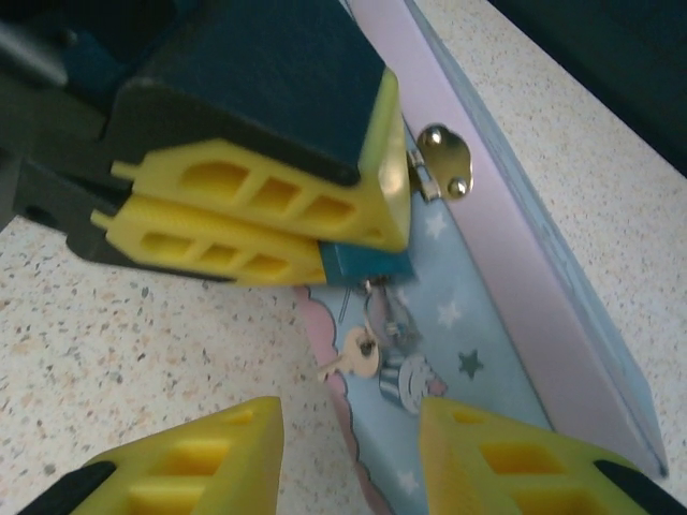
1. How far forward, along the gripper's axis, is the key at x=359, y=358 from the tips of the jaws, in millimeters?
31
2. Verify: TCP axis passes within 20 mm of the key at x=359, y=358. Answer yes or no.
yes
